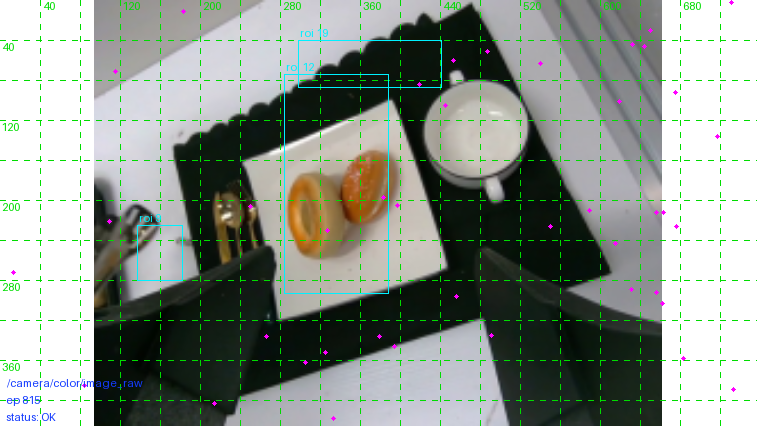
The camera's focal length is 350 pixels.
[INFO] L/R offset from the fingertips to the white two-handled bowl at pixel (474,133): 10.5 cm right.
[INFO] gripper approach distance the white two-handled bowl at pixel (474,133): 24.0 cm.
